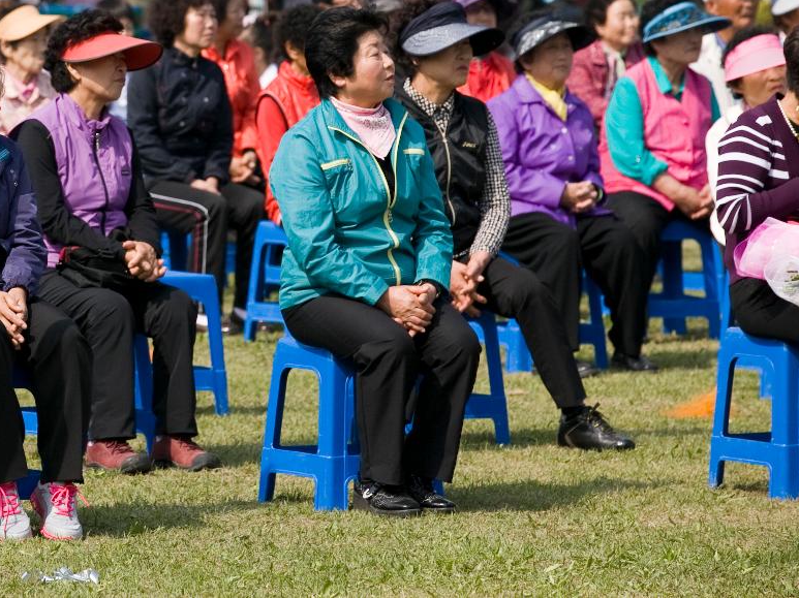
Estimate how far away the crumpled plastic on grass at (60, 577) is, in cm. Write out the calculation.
Opposite edges: (21, 574), (99, 576)
Physical span ≈ 20.9 cm
Span in pixels = √((99 - 21)² + (576 - 574)²) = 78 px
Focal length ≈ 3970 px
Distance = focal length × physical span / span in pixels = 3970 × 20.9 / 78 = 1063.8 cm
